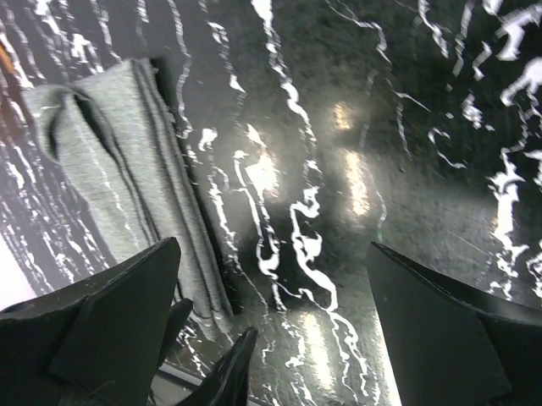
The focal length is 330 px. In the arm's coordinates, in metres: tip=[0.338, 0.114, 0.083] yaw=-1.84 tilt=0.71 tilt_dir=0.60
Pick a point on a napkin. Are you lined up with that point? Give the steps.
Napkin: at (111, 169)
Where the gripper would land if lowered vertically: (336, 195)
Offset right in the image ≈ -0.210 m
Offset up in the image ≈ -0.013 m, after correcting for the viewing angle (in raw pixels, the point is above the landing spot)
Image right, in the arm's axes = (cos(yaw), sin(yaw)) = (cos(-1.84), sin(-1.84)) = (-0.266, -0.964)
Image up, in the arm's axes = (-sin(yaw), cos(yaw)) = (0.964, -0.266)
Move = offset right × image right + offset up × image up = -0.210 × (-0.266, -0.964) + (-0.013) × (0.964, -0.266) = (0.043, 0.206) m
Goal = tip + move = (0.338, 0.114) + (0.043, 0.206) = (0.381, 0.320) m
Length of the move = √(0.043² + 0.206²) = 0.210 m
Lined up (within 0.02 m)? 0.210 ≥ 0.02, so no
